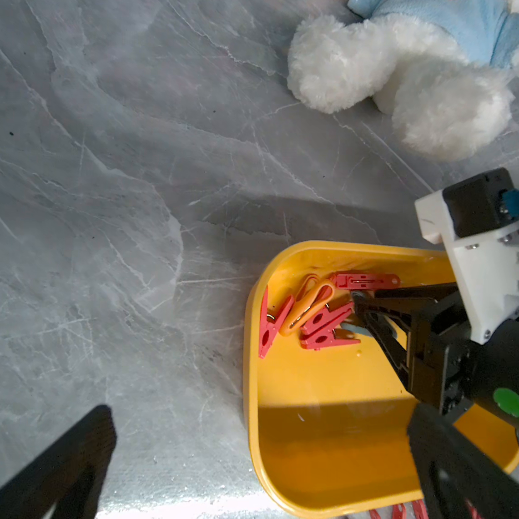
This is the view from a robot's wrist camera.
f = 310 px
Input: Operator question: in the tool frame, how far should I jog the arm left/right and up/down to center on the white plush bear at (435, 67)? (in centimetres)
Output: Move the gripper 12.2 cm to the right and 9.7 cm up.
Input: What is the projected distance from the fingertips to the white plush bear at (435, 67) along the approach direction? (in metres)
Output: About 0.192 m.
